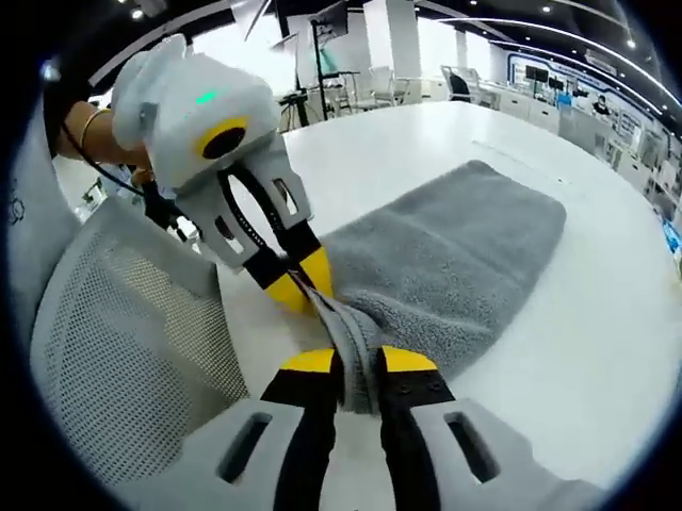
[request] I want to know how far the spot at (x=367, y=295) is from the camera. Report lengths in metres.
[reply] 0.170 m
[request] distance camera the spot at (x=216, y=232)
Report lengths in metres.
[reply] 0.123 m
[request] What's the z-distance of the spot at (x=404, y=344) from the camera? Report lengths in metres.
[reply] 0.136 m
